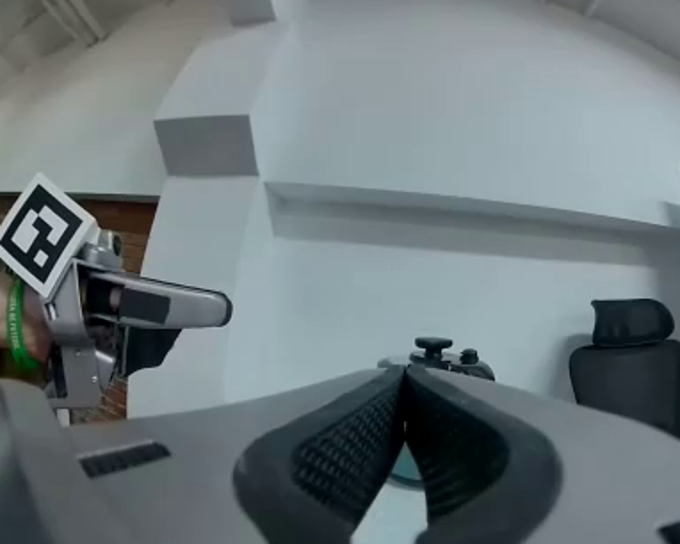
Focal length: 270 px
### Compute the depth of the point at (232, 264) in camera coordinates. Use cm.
81.7cm

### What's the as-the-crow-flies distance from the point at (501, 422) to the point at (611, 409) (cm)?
92.8cm

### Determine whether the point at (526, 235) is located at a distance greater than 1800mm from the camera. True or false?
false

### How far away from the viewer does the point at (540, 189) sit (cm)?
71.4cm

